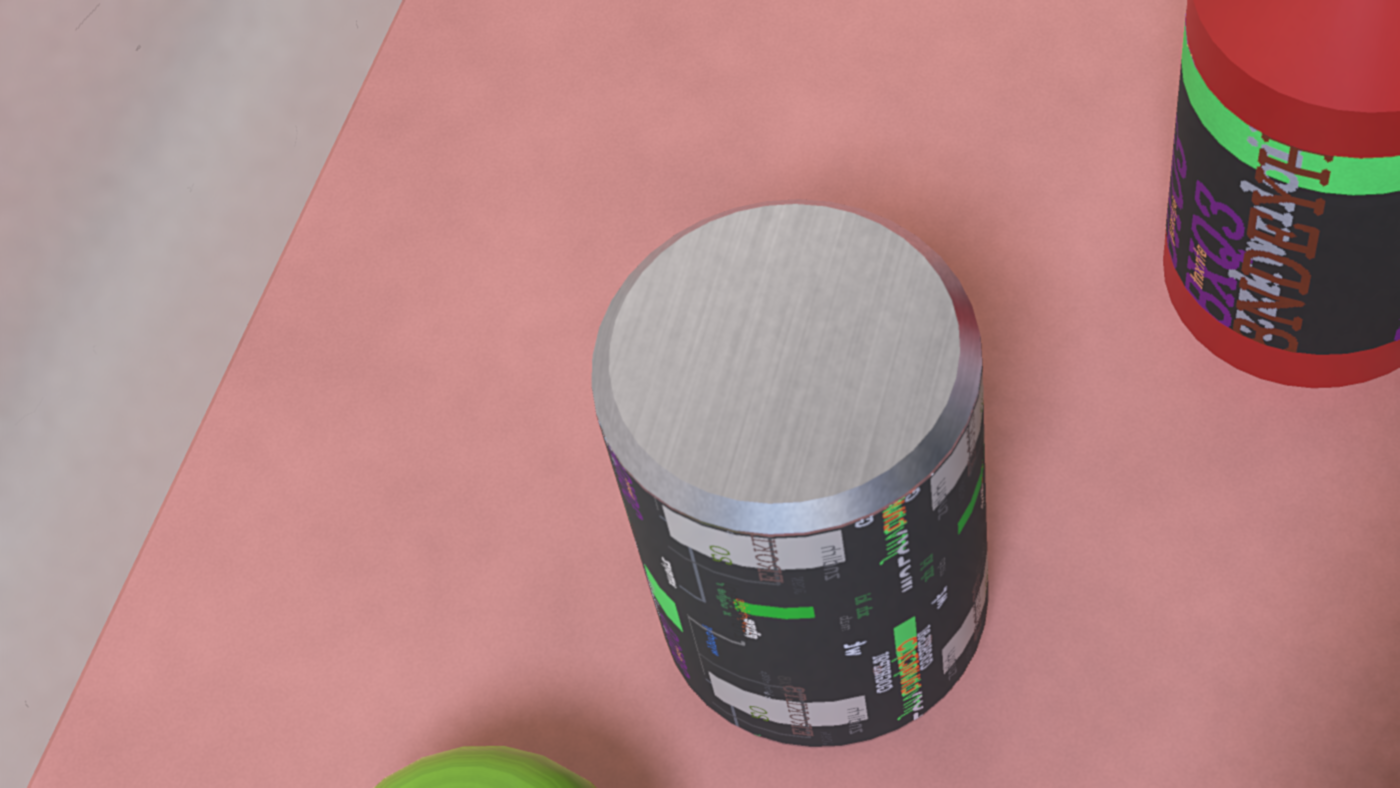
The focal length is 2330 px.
- From the camera, how far is the spot at x=938, y=536? Use meters. A rough figure will do.
- 0.45 m
- How far does the camera sit from the spot at x=1001, y=473? Use meters. A rough figure will do.
- 0.54 m
- Tell me the distance from the camera to the can located at x=802, y=466. Use meters. A rough figure will do.
- 0.42 m
